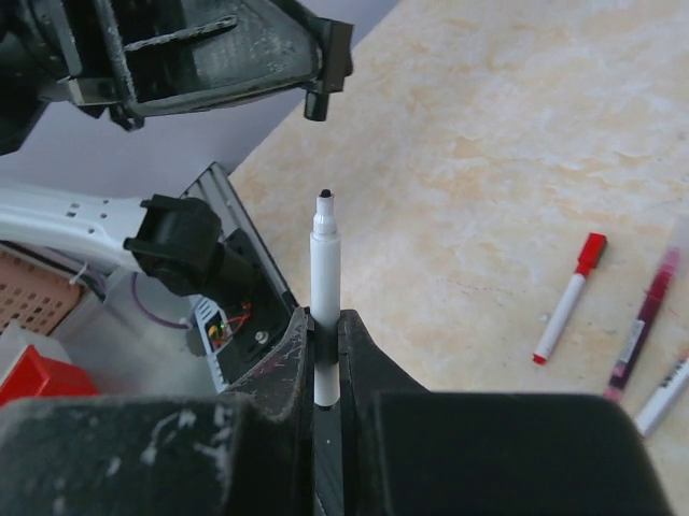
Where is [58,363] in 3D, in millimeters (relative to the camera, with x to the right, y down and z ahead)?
(-411, 148, 600)

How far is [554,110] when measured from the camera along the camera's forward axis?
0.395 meters

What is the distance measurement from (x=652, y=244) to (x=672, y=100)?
13.3 cm

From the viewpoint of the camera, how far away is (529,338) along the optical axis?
1.031 feet

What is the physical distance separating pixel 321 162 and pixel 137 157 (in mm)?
324

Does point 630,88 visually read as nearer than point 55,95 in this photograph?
No

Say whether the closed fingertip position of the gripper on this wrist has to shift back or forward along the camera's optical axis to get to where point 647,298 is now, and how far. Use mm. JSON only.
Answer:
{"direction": "forward", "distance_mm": 128}

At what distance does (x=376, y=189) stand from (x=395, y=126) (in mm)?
92

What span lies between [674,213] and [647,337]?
0.318 ft

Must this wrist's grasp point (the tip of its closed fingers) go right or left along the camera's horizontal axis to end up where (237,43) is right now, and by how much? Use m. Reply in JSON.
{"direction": "left", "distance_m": 0.034}

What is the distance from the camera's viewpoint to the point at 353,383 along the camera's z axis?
0.086m

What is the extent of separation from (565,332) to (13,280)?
0.794 m

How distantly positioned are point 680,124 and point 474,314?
21.7 cm

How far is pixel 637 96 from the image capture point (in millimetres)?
355

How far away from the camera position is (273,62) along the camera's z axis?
143mm

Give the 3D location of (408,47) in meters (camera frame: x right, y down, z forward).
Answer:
(0.088, -0.293, 0.575)

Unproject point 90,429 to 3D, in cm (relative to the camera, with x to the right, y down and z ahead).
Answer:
(-2.0, 1.3, 3.3)

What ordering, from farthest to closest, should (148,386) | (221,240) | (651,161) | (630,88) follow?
(221,240)
(148,386)
(630,88)
(651,161)

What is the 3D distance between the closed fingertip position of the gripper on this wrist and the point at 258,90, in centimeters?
8.6

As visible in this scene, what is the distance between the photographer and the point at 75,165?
25.11 inches

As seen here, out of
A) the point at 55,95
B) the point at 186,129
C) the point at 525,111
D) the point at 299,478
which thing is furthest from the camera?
the point at 186,129

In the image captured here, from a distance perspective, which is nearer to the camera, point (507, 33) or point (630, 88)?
point (630, 88)

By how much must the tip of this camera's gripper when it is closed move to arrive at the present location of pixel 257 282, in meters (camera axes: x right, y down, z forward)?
(-0.099, 0.004, 0.353)

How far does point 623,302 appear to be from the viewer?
0.290m

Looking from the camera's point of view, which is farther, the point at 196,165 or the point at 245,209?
the point at 196,165

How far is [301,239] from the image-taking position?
51.1 centimetres

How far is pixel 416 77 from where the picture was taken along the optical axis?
0.535 m
